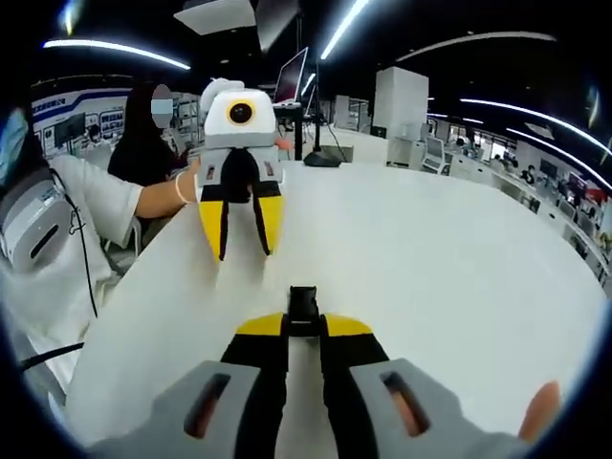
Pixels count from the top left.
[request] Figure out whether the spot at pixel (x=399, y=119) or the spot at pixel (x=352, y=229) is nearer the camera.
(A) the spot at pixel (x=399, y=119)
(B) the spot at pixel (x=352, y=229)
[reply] B
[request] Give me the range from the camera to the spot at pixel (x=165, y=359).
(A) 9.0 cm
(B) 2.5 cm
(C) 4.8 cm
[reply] A
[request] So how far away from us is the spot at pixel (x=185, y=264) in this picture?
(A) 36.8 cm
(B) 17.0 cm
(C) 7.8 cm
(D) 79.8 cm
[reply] B
